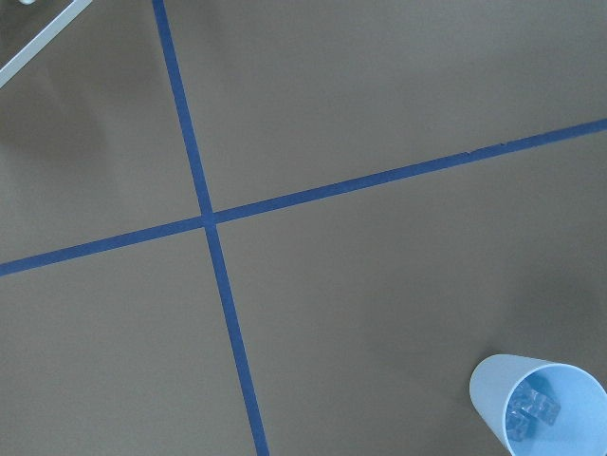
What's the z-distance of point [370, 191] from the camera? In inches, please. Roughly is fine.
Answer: 15 inches, roughly.
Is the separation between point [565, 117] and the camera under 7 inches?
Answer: Nope.
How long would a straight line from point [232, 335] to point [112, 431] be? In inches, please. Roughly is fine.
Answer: About 5 inches.
